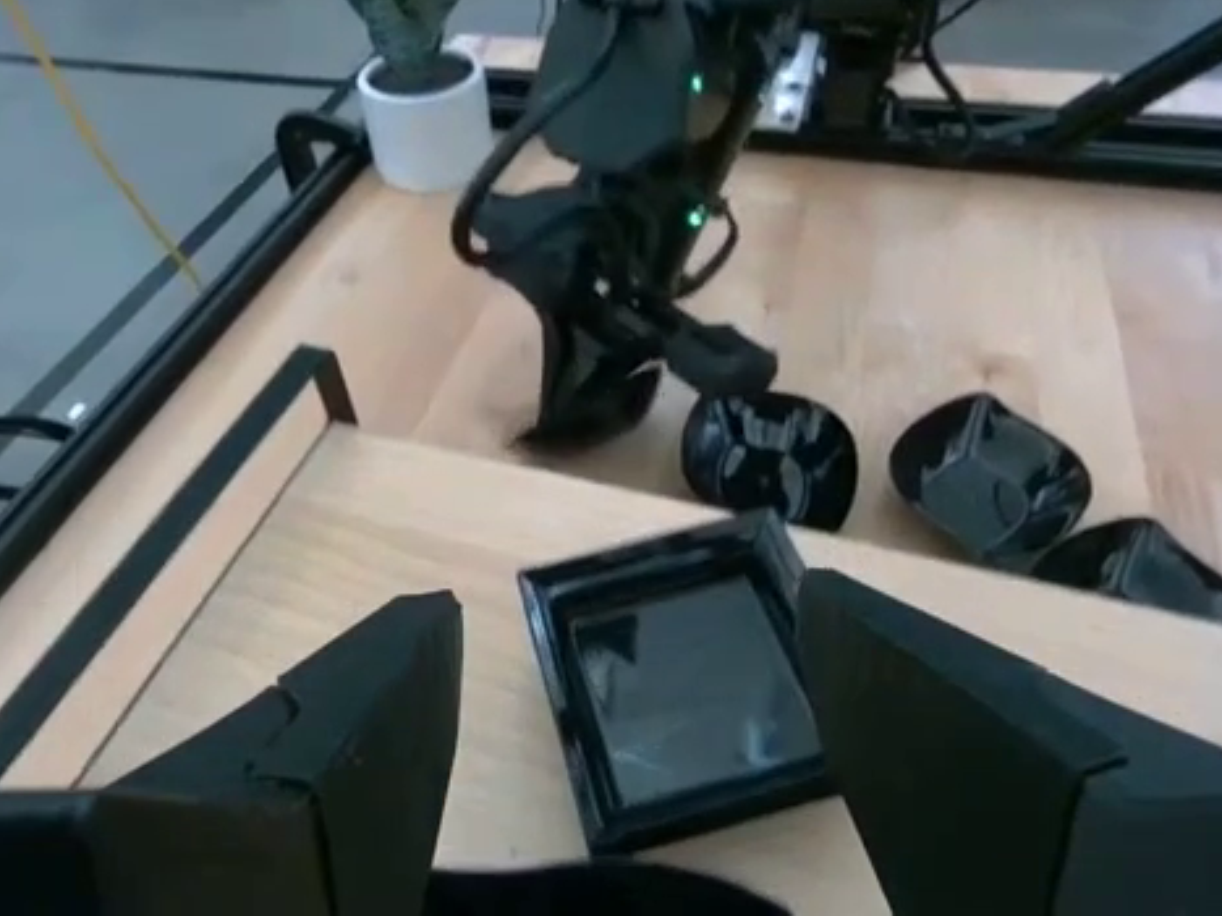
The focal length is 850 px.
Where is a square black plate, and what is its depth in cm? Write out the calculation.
Pixel: (660, 613)
Endpoints: (651, 541), (726, 826)
Span in the image = √((726 − 651)² + (826 − 541)²) = 295 px
Actual span ≈ 6.4 cm
Depth = focal length × actual span / span in the image = 850 × 6.4 / 295 = 18.4 cm
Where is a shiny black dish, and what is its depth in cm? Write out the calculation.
Pixel: (993, 480)
Endpoints: (922, 418), (1059, 536)
Span in the image = √((1059 − 922)² + (536 − 418)²) = 181 px
Actual span ≈ 8.3 cm
Depth = focal length × actual span / span in the image = 850 × 8.3 / 181 = 39.0 cm
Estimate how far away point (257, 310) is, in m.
0.57
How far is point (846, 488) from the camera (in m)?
0.40
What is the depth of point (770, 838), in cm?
18.1
